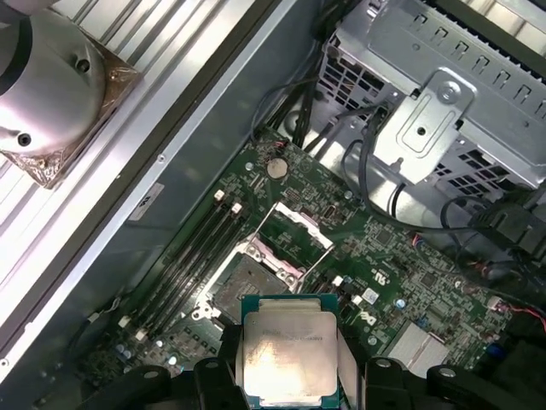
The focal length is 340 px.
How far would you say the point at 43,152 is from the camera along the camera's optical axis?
348 mm

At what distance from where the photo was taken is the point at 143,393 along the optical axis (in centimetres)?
9.6

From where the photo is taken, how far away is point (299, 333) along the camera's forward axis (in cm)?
15.4

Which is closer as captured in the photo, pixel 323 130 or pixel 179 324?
pixel 179 324

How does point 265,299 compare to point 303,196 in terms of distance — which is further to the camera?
point 303,196

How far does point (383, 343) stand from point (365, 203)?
13.5cm

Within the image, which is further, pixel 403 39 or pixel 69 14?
pixel 69 14

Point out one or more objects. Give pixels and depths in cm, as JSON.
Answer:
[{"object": "thin silver-grey metal cpu cover", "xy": [300, 231], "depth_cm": 32.9}]

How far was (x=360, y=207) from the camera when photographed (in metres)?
0.330

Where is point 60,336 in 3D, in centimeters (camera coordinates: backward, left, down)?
(-24.8, 15.6, 9.5)

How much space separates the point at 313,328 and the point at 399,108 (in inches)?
7.08

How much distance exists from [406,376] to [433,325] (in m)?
0.244

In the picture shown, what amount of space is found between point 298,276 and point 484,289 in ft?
0.588

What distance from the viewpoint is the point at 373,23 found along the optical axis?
205 millimetres

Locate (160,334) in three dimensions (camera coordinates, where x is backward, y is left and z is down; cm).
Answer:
(-32.3, 10.6, 12.0)

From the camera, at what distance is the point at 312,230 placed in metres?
0.328

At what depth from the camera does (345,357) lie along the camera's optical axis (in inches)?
5.36

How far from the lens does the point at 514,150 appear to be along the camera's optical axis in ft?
0.819
